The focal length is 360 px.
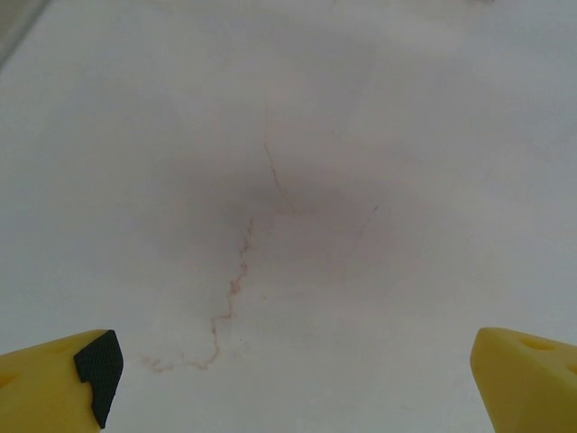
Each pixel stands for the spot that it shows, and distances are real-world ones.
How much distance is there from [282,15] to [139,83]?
0.109 meters

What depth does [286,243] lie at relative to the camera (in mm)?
203

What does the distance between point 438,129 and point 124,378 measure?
0.232 m

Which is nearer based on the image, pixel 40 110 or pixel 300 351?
pixel 300 351

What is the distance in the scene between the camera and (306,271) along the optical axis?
0.199 metres

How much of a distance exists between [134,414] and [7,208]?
13.8cm

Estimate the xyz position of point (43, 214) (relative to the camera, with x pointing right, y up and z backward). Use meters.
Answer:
(-0.143, 0.001, -0.205)

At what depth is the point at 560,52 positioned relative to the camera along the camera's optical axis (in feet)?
0.799

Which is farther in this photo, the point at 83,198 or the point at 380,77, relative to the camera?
the point at 380,77

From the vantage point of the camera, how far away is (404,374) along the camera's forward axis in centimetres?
18.6

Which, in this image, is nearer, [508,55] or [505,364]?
[505,364]

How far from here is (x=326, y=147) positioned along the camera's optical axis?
0.721 feet

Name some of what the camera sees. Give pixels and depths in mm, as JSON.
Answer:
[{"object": "thin brown crack-like stain", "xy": [234, 288], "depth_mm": 196}]

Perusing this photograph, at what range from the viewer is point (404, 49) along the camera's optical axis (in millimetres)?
241

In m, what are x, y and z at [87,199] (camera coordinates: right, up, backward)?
(-0.119, 0.010, -0.208)

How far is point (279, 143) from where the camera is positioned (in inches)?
8.66

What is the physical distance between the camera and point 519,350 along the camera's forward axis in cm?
7.6

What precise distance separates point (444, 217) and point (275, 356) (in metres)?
0.125
